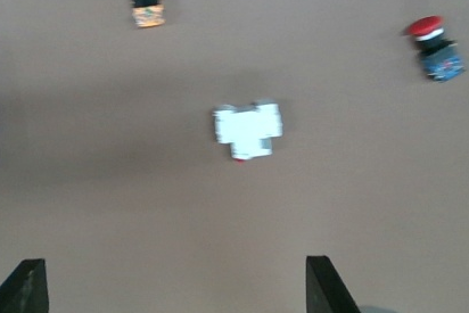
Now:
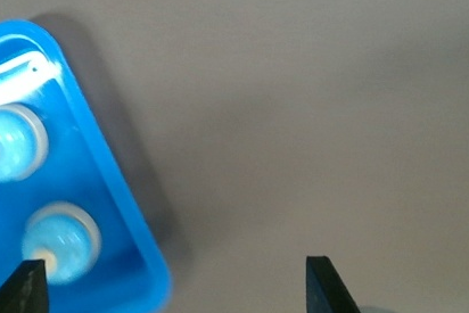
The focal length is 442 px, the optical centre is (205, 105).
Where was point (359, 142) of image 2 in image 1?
[114, 118]
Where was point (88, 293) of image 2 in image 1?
out of view
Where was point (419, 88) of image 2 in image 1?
[155, 97]
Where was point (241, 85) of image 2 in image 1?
[54, 63]
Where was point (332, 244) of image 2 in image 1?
[85, 174]
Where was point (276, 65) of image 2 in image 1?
[76, 58]
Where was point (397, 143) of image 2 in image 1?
[136, 125]
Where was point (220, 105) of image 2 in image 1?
[38, 71]
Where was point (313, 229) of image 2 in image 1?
[76, 162]
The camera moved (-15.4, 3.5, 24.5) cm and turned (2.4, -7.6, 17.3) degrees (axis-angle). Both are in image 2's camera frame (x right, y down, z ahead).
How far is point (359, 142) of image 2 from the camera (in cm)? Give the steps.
Same point in image 1: (114, 118)
Lens distortion: small
Corrected for the turn = (114, 118) rotated by (-2.4, 7.6, -17.3) degrees = (183, 153)
Shift in x = 183 - 359 = -176 px
Pixels from centre = 183 - 205 = -22 px
Depth = (focal length · move right - pixels from centre · move ahead) / shift = (442 · (-15.4) - (-22) · 24.5) / (-176) = (-6806.8 - (-539)) / (-176) = -6267.8 / (-176) = 35.6 cm
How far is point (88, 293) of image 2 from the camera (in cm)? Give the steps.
Same point in image 1: out of view, so can't triangulate
Depth ≈ 39.7 cm
